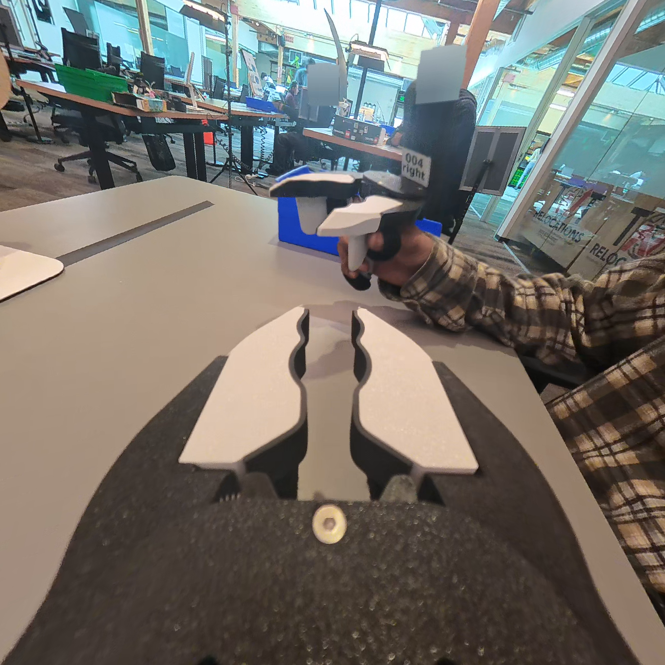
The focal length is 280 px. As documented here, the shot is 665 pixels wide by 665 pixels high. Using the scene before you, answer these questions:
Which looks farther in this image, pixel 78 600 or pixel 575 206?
pixel 575 206

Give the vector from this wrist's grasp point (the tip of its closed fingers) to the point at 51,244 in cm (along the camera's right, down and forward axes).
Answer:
(-36.3, -10.4, 21.8)

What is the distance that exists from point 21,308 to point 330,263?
1.257ft

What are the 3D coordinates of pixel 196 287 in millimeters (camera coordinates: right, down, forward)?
(-173, -57, 355)

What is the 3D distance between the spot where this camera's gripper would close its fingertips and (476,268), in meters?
0.279

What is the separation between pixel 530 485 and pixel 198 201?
0.708 meters

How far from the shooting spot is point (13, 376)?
21.4cm

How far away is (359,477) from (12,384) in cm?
27.0

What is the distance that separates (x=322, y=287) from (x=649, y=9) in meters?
4.582

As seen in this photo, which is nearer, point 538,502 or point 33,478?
point 538,502

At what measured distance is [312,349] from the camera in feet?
1.004

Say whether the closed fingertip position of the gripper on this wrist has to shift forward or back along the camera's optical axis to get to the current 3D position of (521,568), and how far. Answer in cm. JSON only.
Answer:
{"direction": "back", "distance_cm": 9.9}

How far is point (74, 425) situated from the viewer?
0.642 feet

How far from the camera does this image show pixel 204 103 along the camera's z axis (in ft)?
8.667

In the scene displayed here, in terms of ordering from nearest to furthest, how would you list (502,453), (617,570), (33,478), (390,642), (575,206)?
(390,642) < (502,453) < (33,478) < (617,570) < (575,206)

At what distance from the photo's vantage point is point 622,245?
2.232 meters

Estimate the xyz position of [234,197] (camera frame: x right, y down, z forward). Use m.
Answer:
(-0.236, -0.324, 0.671)

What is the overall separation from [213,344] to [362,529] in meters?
0.266

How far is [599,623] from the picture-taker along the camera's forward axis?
0.140ft

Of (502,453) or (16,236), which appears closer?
(502,453)

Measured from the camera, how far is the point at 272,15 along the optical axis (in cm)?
499.5

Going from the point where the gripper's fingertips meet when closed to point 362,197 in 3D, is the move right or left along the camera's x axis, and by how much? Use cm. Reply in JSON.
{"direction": "right", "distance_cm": 3.2}

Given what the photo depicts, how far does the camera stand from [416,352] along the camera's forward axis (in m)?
0.097

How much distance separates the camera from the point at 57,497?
0.163 metres

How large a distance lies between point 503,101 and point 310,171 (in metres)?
6.339

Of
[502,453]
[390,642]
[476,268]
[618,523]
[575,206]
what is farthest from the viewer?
[575,206]

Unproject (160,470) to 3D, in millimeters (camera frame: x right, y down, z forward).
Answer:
(-37, 30, 61)
